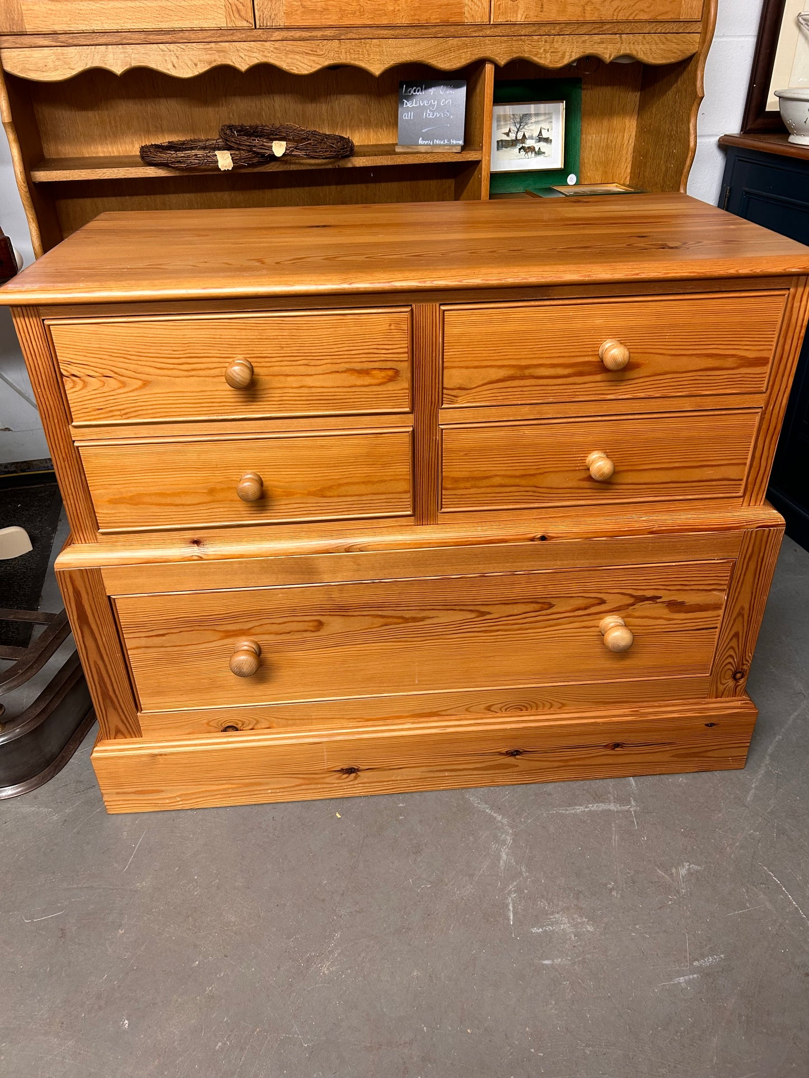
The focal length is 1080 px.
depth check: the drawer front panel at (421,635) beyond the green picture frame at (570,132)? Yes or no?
No
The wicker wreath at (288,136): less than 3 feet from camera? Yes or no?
No
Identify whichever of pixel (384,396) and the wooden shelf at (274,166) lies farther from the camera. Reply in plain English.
Of pixel (384,396) and the wooden shelf at (274,166), the one farther from the camera is the wooden shelf at (274,166).
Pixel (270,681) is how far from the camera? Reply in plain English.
The estimated depth of pixel (270,681) from the camera is 5.7 feet.
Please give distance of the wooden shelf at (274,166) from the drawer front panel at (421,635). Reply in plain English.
The 3D distance between the wooden shelf at (274,166) and the drawer front panel at (421,635) comes to 3.0 feet.
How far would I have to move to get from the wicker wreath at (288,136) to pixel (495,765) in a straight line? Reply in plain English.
The wicker wreath at (288,136) and pixel (495,765) sit about 3.9 feet from each other.
